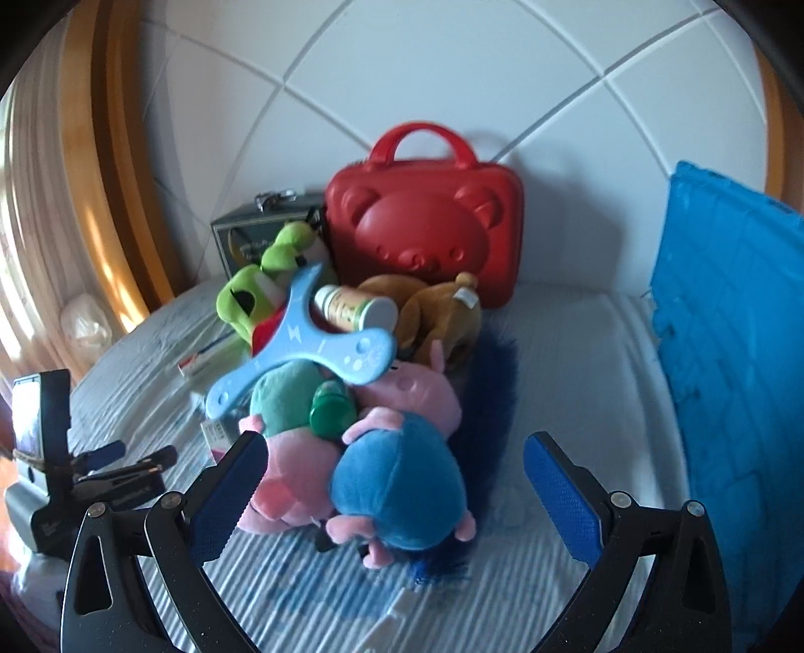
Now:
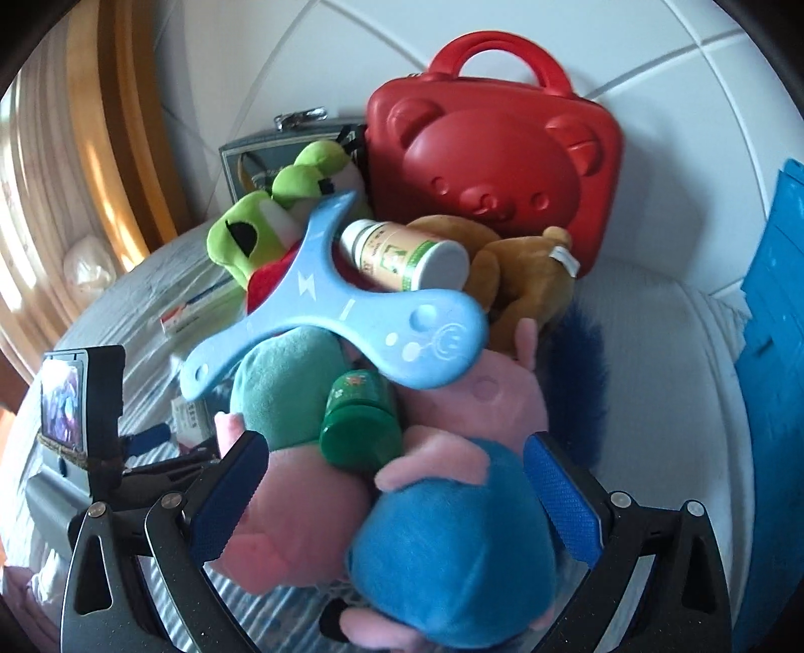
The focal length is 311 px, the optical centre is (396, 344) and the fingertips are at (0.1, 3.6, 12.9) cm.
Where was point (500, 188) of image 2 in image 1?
[425, 248]
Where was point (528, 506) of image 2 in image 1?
[431, 443]
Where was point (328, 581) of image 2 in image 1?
[320, 516]
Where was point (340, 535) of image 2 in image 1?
[326, 479]
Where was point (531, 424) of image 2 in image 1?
[438, 403]
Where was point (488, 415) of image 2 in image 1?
[406, 398]
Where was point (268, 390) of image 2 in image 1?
[276, 397]
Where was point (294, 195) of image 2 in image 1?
[278, 268]
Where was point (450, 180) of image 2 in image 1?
[389, 247]
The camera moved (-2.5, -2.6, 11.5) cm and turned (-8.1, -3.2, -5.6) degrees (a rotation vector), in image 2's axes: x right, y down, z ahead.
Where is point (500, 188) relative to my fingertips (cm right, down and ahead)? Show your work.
Same point in image 1: (425, 248)
Lens distortion: too large to triangulate
Estimated depth ≈ 26.2 cm
Right of the camera ≈ 10.0 cm
Down from the camera ≈ -15.2 cm
Offset = (right, down, depth) - fingertips = (10.0, -15.2, 26.2) - (0.1, 3.6, 12.9) = (9.9, -18.8, 13.3) cm
Between the fingers? no
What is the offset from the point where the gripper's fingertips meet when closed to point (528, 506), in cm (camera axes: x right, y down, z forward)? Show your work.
Same point in image 1: (431, 443)
Lens distortion: too large to triangulate
Estimated depth ≈ 11.6 cm
Right of the camera ≈ 5.9 cm
Down from the camera ≈ 7.2 cm
Offset = (right, down, depth) - fingertips = (5.9, 7.2, 11.6) - (0.1, 3.6, 12.9) = (5.8, 3.6, -1.3) cm
Between the fingers? no
